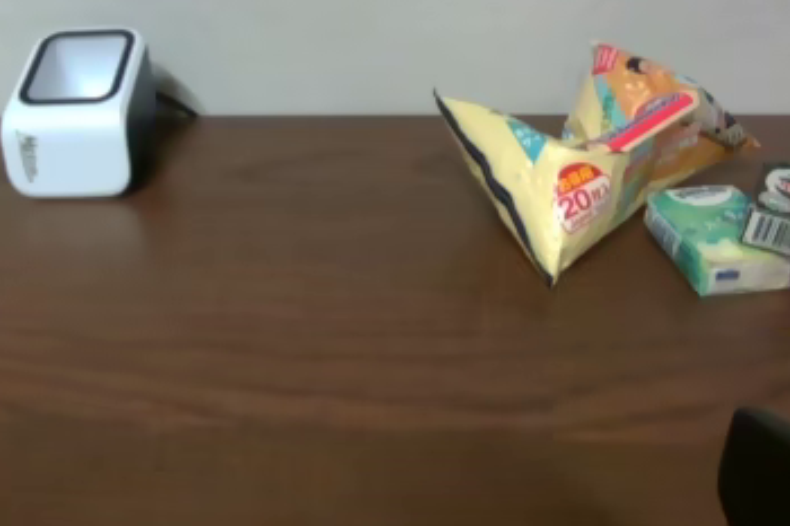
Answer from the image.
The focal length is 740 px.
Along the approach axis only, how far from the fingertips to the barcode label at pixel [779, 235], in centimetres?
About 26.8 centimetres.
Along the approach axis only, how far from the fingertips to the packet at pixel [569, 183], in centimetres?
About 30.5 centimetres.
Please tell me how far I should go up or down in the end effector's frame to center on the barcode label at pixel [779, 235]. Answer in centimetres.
Shift 8.9 centimetres down.
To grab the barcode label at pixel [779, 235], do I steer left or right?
Right!
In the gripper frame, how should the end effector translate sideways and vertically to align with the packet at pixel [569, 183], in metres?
Move the gripper 0.130 metres right and 0.075 metres down.
